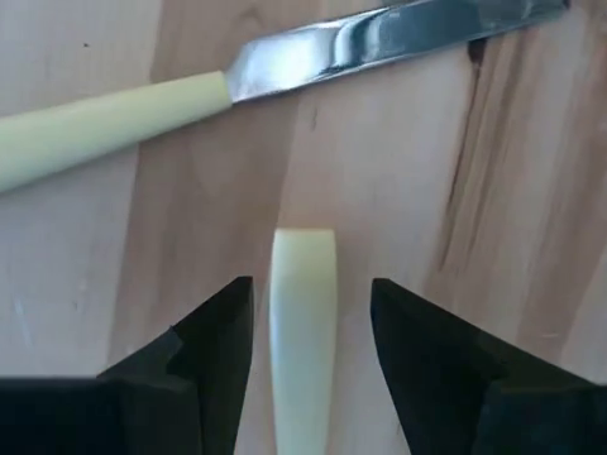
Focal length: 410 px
Distance from the end of the fingers to the knife near 304,330, please. Answer in inches.
=> 0.9 inches
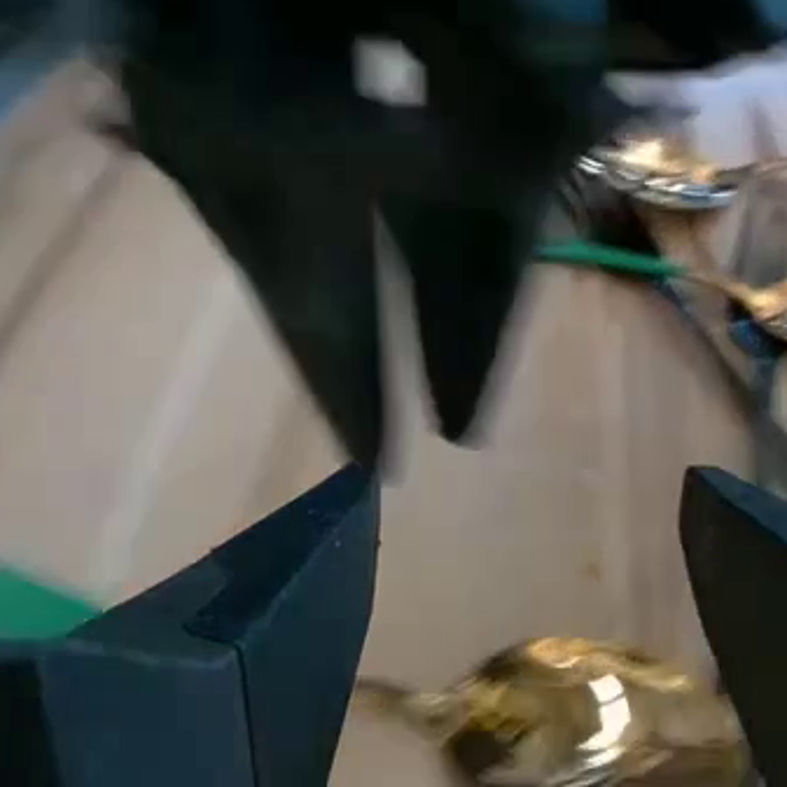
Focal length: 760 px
Distance from the end of the fingers to the gold spoon near 587,706, please. Answer in inches.
=> 2.6 inches
